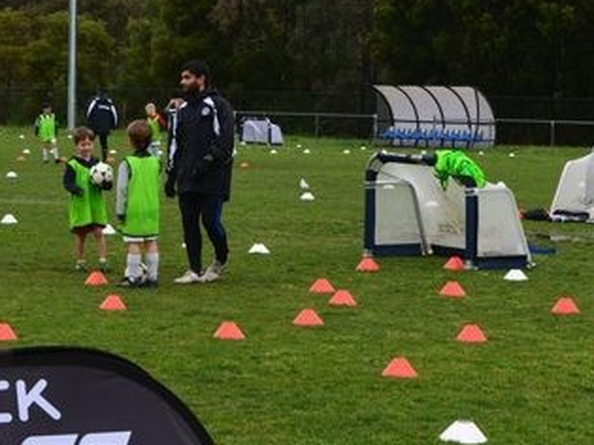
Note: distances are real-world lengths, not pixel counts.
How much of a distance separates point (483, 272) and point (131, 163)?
412cm

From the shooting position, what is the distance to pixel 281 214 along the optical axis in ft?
85.3

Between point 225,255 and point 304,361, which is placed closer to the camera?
point 304,361

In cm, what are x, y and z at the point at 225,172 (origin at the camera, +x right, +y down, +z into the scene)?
(-65, -46, 1635)

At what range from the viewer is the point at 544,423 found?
1000cm

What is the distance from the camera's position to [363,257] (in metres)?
19.4

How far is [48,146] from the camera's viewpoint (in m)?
44.2

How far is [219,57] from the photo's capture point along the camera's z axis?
75626 mm

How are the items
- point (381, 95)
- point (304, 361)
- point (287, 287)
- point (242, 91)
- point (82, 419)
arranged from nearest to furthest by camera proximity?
point (82, 419) → point (304, 361) → point (287, 287) → point (381, 95) → point (242, 91)

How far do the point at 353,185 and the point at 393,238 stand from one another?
1446cm

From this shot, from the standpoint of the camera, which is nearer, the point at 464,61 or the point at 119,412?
the point at 119,412

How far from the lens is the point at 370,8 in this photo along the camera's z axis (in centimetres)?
7077

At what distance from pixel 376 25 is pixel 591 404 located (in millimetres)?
58410

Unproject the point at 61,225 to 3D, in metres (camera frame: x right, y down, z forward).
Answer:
(-3.05, 0.04, 23.14)

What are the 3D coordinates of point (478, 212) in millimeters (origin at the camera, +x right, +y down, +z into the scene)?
(1837, -105, 18523)

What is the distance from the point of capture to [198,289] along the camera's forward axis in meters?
16.2

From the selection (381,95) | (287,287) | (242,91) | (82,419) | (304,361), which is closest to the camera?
(82,419)

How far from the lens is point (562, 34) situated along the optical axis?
64375 millimetres

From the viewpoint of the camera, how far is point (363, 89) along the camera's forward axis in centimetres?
7147

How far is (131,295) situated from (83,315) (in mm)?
1405

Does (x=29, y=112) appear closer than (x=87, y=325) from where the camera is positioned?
No

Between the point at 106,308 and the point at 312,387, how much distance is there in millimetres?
3866

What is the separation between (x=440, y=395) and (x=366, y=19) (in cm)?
6075
